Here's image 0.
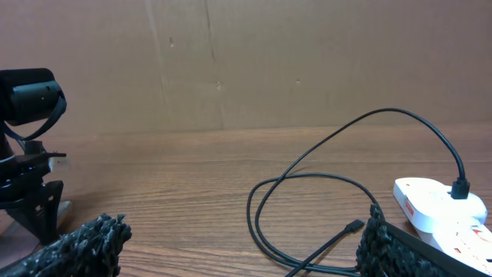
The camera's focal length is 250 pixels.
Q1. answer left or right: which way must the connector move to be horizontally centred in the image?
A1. Left

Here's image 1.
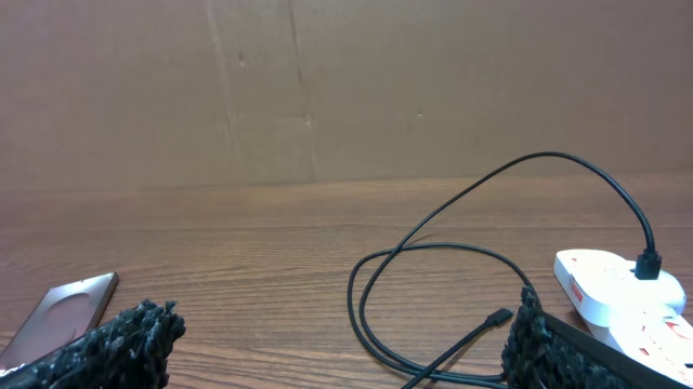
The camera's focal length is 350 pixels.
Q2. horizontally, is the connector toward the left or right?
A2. Right

